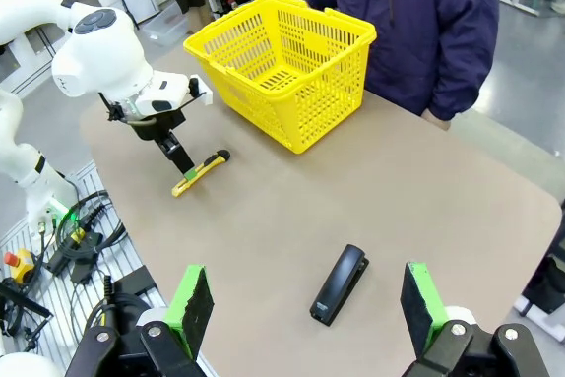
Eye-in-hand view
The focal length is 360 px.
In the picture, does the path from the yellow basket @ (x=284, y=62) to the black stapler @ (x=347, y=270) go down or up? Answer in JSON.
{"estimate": "down"}
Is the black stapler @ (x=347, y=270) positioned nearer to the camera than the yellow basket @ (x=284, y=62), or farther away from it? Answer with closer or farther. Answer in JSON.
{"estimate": "closer"}
